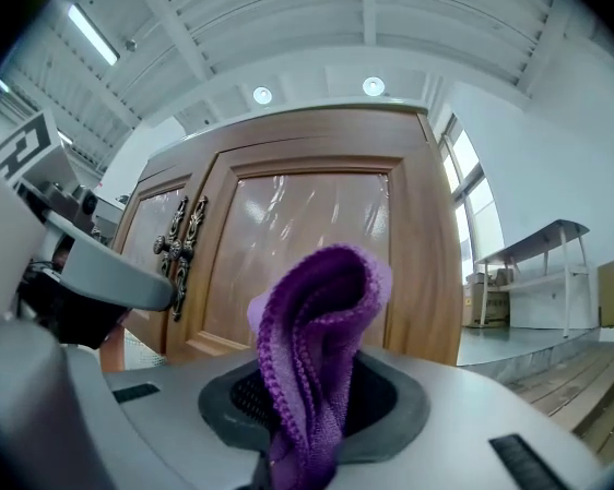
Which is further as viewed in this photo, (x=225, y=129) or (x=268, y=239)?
(x=225, y=129)

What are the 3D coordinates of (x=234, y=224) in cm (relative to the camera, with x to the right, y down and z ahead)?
(-7.9, -2.3, 17.2)

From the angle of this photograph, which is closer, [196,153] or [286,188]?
[286,188]

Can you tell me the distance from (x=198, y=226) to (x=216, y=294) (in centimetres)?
8.2

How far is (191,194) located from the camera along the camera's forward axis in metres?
0.197

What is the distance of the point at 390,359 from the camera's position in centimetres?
6.7

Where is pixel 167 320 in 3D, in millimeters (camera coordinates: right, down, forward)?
(-161, 81, 146)

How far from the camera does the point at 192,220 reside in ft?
0.578

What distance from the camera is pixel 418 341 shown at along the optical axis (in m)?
0.095

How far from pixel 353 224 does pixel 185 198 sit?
216mm

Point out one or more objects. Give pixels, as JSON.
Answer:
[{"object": "cloth", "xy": [313, 372]}]

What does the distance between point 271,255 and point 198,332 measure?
0.109 m

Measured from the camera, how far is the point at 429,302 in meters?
0.102

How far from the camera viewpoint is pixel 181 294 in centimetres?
14.8

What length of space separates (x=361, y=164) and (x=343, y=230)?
0.077m

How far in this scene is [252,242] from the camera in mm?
160

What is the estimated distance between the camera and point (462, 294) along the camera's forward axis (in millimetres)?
96

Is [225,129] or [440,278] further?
[225,129]
